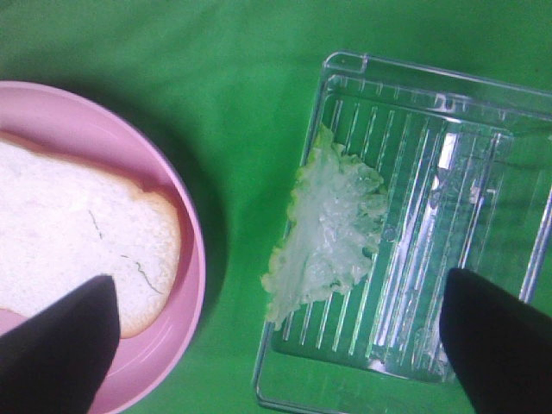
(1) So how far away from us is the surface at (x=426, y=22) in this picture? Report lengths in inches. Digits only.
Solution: 10.1
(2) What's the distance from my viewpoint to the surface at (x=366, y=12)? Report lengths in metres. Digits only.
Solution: 0.255
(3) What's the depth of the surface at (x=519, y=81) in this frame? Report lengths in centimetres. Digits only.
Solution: 26.0
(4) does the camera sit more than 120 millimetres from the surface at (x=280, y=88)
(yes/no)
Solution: yes
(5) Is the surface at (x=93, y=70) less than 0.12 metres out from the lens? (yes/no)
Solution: no
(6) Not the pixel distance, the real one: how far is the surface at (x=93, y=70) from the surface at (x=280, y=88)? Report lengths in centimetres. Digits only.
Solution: 11.2
